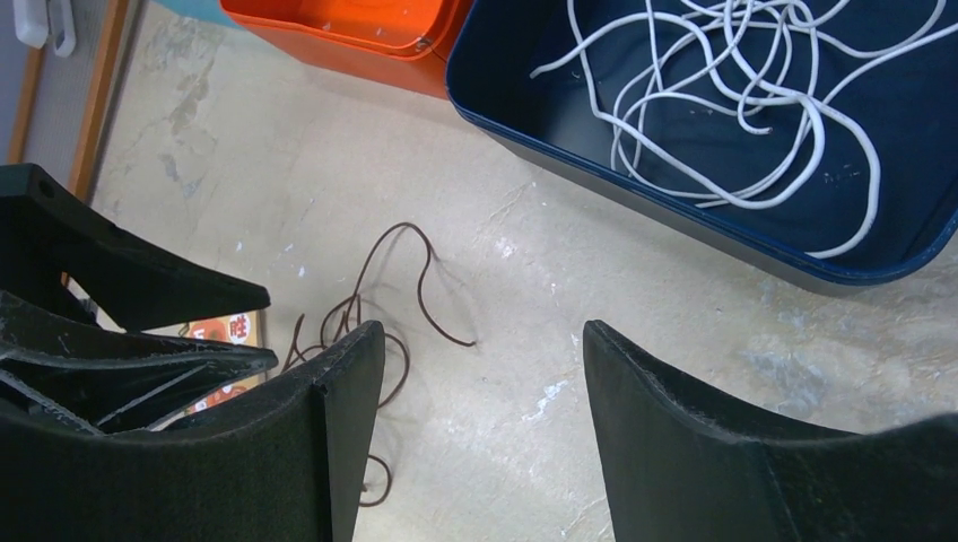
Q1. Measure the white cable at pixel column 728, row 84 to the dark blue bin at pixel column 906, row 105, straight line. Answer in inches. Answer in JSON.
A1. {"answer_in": 2.4}

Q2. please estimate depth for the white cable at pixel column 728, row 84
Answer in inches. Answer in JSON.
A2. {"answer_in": 8.1}

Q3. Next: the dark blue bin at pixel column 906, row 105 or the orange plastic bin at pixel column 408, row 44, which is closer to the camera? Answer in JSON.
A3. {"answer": "dark blue bin"}

